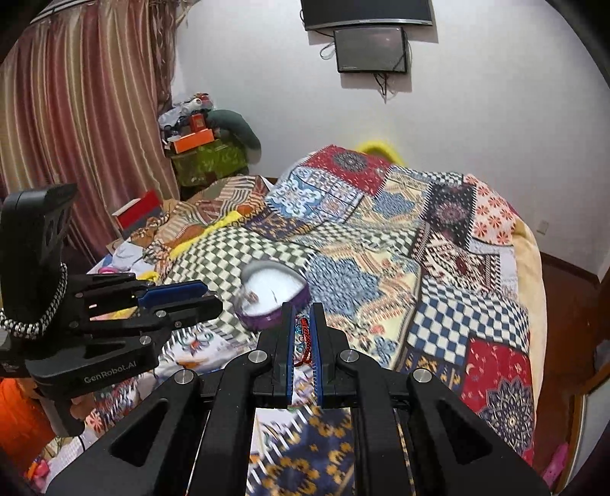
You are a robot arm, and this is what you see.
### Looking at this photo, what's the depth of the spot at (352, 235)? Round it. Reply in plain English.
Estimated at 46 cm.

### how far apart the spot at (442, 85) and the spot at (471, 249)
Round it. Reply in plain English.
Approximately 102 cm.

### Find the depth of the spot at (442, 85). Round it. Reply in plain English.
The camera is 83 cm from the spot at (442, 85).

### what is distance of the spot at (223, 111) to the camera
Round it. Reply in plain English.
Around 140 cm.

